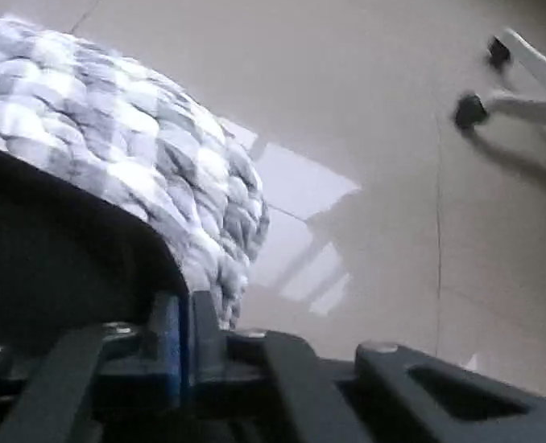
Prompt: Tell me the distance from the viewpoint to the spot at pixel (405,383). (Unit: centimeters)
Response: 8.3 centimeters

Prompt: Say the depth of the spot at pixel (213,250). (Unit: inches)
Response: 8.0 inches

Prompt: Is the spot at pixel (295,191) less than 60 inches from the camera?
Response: Yes

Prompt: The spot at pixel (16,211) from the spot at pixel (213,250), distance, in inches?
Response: 2.8 inches

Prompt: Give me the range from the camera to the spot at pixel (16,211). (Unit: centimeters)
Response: 15.3 centimeters

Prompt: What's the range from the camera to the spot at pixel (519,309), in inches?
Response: 35.1 inches

